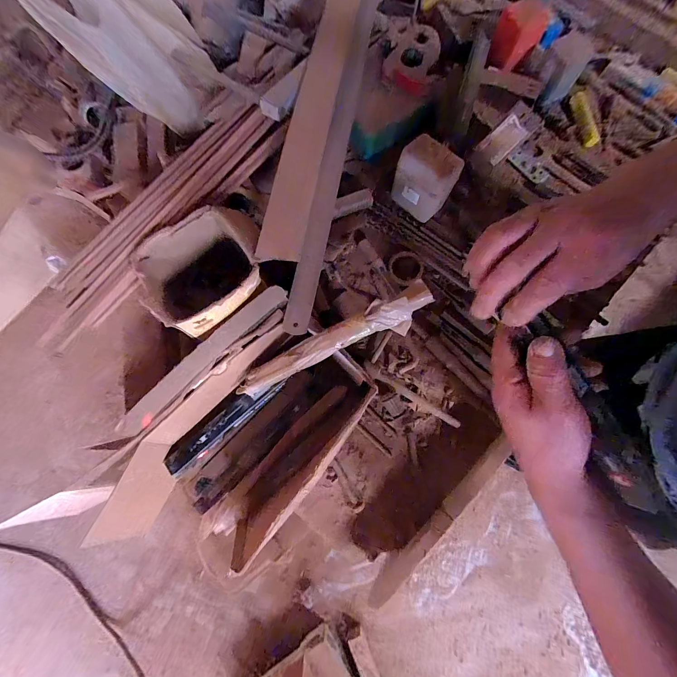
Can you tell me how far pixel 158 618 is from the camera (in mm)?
1079

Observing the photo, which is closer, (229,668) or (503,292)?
(503,292)

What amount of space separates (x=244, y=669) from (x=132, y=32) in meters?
1.574

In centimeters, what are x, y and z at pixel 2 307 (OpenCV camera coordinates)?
(-131.3, -12.1, 123.3)

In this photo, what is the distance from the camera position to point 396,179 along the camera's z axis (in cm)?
47.3

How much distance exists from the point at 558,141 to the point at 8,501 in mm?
1937

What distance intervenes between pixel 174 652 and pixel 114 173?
142.1cm

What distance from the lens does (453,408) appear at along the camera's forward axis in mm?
459

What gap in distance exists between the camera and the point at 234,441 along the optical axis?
1.432ft

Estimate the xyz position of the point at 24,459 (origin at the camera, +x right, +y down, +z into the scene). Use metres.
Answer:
(-1.204, 0.463, 1.207)

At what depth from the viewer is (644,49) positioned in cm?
54.1

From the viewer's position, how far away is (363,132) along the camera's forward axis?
51.5cm

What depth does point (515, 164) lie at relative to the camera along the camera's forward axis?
1.737 feet

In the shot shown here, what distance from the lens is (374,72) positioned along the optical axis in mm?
476

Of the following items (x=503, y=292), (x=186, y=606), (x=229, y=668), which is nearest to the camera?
(x=503, y=292)

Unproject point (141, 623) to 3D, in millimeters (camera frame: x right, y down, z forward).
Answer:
(-665, 963, 1065)

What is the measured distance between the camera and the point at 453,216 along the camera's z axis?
0.509 metres

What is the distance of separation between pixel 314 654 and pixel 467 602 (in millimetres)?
522

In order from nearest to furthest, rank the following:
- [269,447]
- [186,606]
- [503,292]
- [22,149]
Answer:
[503,292] → [269,447] → [22,149] → [186,606]

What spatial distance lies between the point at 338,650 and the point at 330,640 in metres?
0.037

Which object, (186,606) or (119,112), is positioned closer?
(119,112)

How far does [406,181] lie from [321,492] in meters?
0.467
